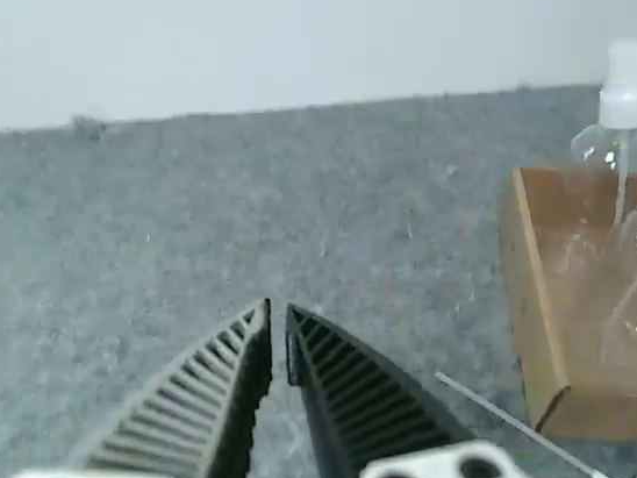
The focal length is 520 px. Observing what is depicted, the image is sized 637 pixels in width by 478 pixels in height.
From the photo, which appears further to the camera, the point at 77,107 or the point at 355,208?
the point at 77,107

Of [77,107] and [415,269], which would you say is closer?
[415,269]

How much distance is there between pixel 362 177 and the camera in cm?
35.9

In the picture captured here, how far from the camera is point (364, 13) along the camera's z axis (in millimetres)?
383

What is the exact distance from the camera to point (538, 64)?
414mm

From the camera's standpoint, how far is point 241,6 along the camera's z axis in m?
0.378

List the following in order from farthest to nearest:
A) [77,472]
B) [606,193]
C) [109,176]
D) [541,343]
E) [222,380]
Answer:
[109,176]
[606,193]
[541,343]
[222,380]
[77,472]

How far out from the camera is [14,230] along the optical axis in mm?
350

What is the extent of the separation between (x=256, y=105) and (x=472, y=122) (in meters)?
0.175

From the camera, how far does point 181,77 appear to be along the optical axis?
41.8 cm

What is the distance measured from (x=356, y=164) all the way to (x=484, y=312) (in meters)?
0.142

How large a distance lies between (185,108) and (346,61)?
0.460 ft

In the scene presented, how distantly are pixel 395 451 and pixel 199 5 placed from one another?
1.217 ft

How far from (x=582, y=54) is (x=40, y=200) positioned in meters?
0.421

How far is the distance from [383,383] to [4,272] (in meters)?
0.307

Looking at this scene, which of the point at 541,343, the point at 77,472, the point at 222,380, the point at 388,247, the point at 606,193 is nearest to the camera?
the point at 77,472

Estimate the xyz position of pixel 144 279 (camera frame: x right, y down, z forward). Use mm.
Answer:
(-102, 24, 312)

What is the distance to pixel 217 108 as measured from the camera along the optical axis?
0.438 metres

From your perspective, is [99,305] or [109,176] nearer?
[99,305]

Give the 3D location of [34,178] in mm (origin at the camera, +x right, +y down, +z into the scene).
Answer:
(-206, -44, 385)

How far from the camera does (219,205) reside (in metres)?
0.350

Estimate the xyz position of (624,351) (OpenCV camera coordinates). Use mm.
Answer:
(153, 56, 261)

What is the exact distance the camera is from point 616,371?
0.254 m
